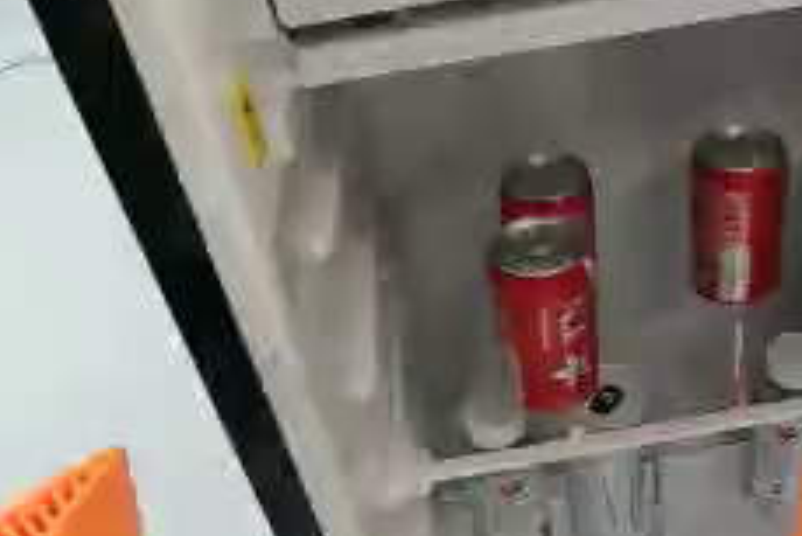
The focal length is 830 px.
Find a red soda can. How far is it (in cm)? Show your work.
Location: (541, 271)
Endpoints: (534, 222), (561, 406)
Span in the image = sqrt((561 - 534)**2 + (406 - 222)**2) = 186 px
True span ~ 10.7 cm
Depth = focal length * true span / span in the image = 830 * 10.7 / 186 = 47.7 cm
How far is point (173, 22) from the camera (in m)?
0.225
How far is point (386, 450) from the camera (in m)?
0.472
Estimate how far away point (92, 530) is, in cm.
15.7
